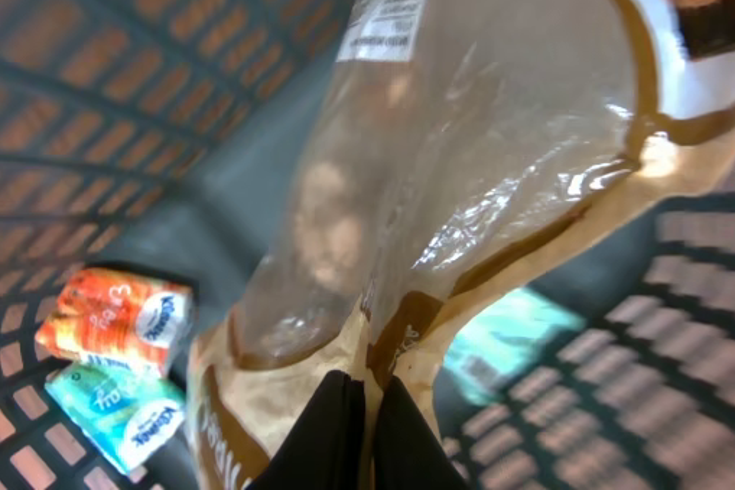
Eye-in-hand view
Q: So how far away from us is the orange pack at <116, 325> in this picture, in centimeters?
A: 27.5
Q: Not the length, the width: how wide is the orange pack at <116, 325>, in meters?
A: 0.074
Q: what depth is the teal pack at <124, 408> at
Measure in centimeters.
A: 28.6
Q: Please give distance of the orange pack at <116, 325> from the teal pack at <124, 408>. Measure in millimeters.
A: 54
